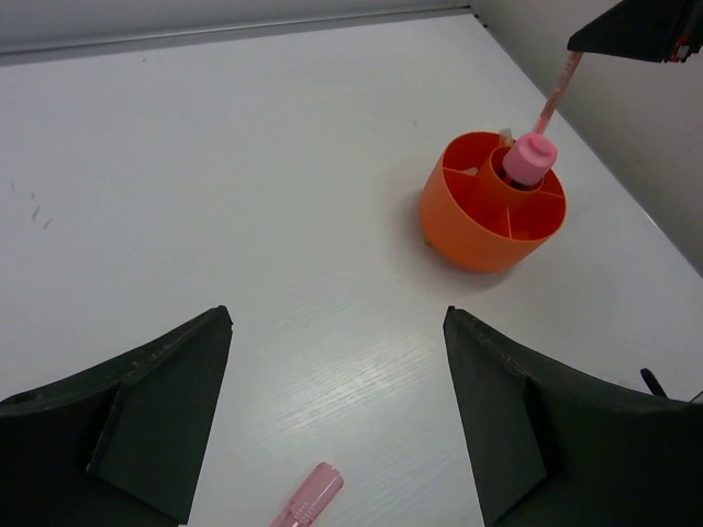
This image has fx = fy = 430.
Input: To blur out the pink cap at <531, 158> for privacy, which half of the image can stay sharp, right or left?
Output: left
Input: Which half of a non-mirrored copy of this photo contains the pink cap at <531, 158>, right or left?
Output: right
